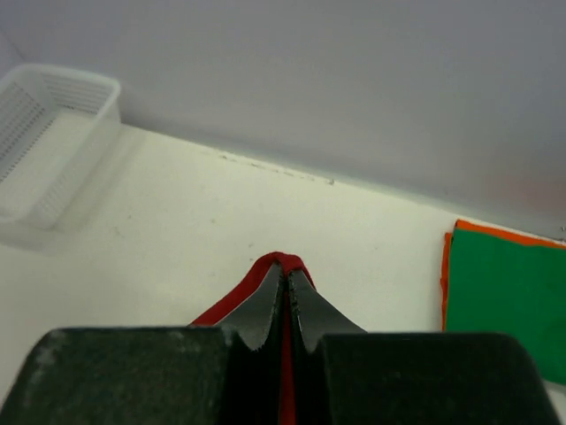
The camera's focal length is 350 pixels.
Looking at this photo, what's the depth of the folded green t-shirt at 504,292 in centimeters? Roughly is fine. Approximately 51 centimeters
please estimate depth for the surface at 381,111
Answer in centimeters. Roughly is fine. Approximately 54 centimeters
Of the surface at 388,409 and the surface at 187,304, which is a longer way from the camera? The surface at 187,304
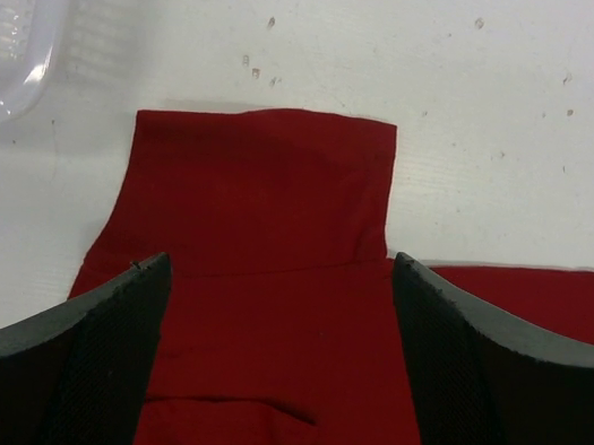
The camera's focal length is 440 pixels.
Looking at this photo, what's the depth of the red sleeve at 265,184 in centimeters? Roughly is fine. Approximately 32 centimeters
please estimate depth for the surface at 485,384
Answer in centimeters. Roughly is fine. Approximately 7 centimeters
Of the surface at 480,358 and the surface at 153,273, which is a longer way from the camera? The surface at 153,273
